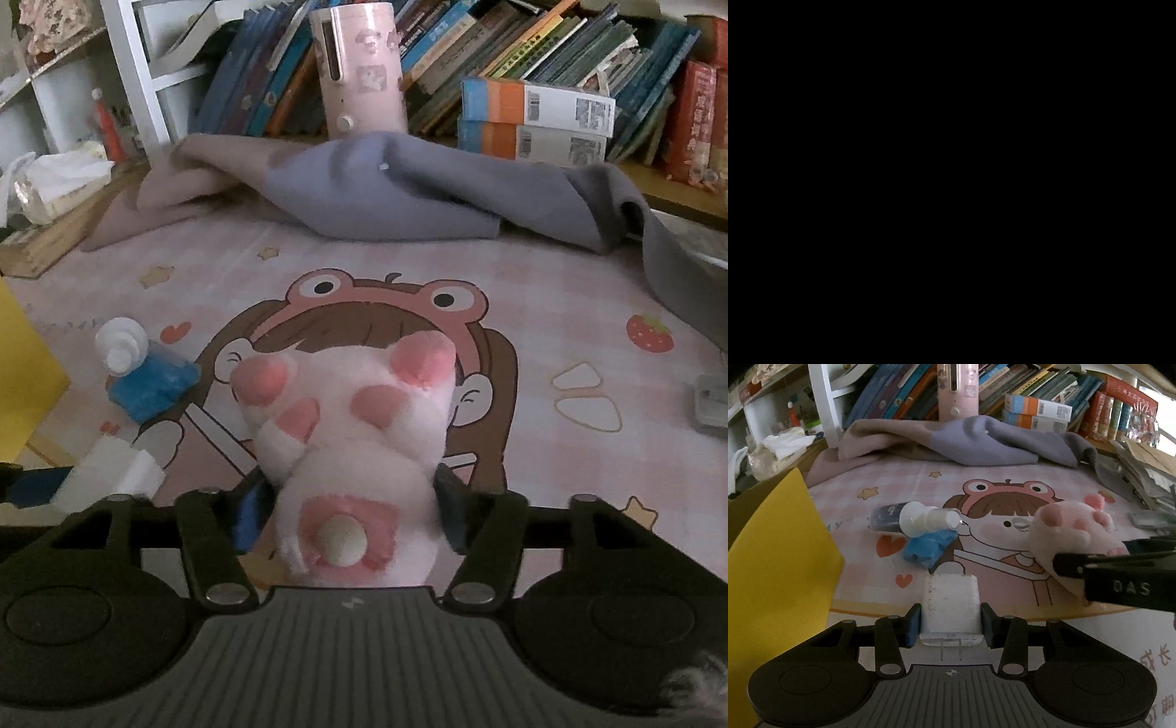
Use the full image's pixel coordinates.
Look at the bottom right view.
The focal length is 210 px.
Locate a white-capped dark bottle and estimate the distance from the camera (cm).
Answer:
[912,520], 17.0 cm

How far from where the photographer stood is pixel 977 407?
35.6 centimetres

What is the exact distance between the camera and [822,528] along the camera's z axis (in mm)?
165

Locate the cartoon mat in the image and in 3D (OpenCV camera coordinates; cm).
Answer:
(1008,481), at (8.5, -11.7, 30.1)

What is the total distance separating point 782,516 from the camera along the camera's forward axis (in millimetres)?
110

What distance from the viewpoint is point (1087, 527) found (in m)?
0.14

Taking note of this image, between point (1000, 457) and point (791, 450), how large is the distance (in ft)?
1.23

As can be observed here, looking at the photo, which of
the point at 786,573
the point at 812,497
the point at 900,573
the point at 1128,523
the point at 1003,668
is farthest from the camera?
the point at 812,497

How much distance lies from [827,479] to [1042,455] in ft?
1.36

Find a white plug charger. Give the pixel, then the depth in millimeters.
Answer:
(950, 605), 135 millimeters

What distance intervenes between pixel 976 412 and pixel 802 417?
61.7 cm

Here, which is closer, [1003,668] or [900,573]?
[1003,668]

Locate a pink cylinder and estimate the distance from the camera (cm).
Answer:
(957, 392), 30.4 cm

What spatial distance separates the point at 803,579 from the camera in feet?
0.45

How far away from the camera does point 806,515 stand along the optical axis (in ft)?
0.46

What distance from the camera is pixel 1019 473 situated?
0.32 meters

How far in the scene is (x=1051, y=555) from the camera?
0.537 ft

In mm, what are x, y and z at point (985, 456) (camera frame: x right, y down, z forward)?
(55, -168, 317)

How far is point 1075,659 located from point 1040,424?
46.6 centimetres

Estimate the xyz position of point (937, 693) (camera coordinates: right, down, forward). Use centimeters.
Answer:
(-0.4, 3.8, 5.0)

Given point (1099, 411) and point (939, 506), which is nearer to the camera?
point (939, 506)

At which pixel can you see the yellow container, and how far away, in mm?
(775,576), 104 mm
